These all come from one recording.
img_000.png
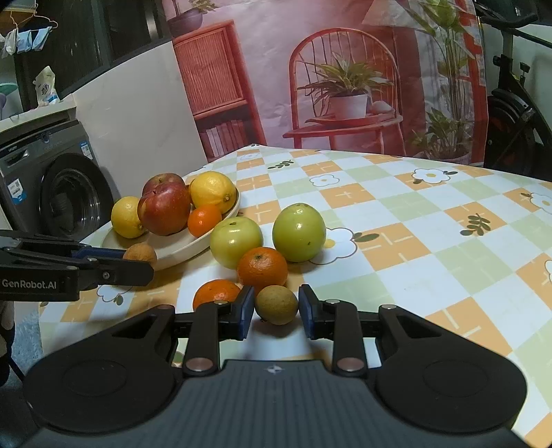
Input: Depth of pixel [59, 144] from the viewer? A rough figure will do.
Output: Around 0.80 m.
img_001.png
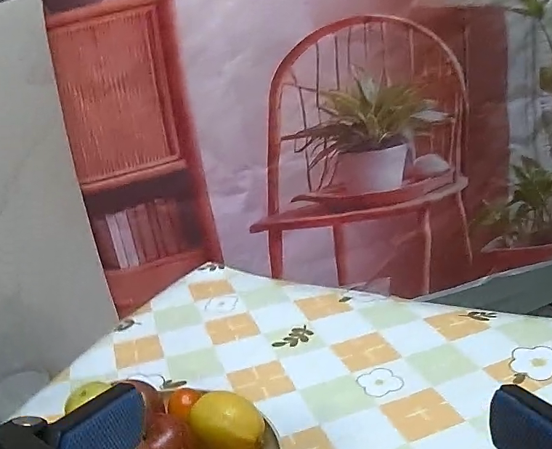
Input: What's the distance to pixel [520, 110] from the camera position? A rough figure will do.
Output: Close to 1.09 m.
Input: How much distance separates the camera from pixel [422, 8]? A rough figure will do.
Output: The camera is 0.95 m from pixel [422, 8].
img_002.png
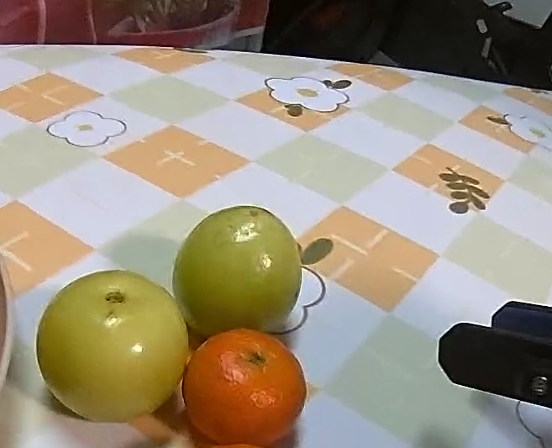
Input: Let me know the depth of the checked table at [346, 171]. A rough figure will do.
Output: It's about 0.31 m away.
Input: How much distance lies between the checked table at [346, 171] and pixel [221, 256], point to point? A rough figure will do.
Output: 0.14 m or so.
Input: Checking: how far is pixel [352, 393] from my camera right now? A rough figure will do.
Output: I'd say 0.20 m.
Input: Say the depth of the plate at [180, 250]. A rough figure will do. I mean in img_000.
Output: Close to 0.23 m.
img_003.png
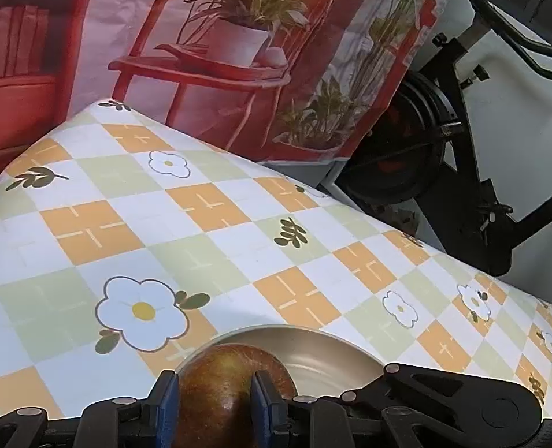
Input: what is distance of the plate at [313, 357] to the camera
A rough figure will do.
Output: Estimated at 0.24 m.
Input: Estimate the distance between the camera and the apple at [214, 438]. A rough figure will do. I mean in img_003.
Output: Maybe 0.12 m.
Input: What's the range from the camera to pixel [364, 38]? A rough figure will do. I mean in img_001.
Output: Pixel [364, 38] sits about 0.94 m away.
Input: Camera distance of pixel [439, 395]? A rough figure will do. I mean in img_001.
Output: 0.46 m.
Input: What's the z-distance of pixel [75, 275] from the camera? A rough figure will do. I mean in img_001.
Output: 1.26 m.
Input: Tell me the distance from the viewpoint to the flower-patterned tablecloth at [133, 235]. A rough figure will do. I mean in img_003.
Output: I'd say 0.26 m.
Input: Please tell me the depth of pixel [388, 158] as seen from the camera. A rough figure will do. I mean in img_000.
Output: Pixel [388, 158] sits about 0.40 m away.
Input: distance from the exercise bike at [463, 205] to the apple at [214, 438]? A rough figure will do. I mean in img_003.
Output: 1.26 m
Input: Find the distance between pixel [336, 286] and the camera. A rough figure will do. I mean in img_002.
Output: Estimated at 0.24 m.
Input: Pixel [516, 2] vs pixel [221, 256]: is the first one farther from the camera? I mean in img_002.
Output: yes
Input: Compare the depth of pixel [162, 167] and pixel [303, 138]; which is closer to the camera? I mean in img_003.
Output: Looks like pixel [162, 167].
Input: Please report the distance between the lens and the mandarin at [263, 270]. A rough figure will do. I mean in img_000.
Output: I'd say 0.19 m.
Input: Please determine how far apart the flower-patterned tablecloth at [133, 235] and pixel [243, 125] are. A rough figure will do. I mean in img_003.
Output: It's about 0.64 m.
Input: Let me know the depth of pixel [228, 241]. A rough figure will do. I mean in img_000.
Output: About 0.21 m from the camera.
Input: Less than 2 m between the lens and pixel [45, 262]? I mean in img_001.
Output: yes
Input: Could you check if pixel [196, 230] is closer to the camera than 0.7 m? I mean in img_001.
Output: no
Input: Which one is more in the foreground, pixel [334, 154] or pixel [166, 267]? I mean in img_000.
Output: Pixel [166, 267], by the look of it.
